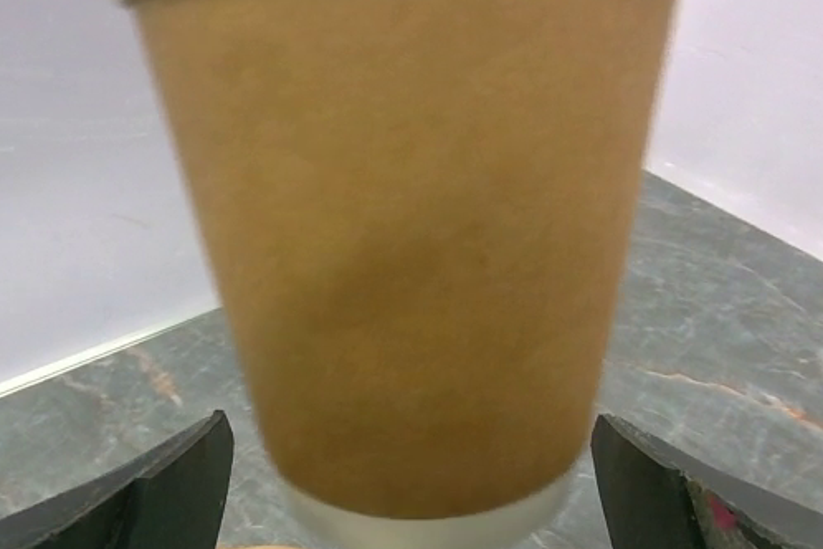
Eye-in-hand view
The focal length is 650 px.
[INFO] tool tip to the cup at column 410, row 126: 87 mm
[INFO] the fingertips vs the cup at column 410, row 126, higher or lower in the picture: lower
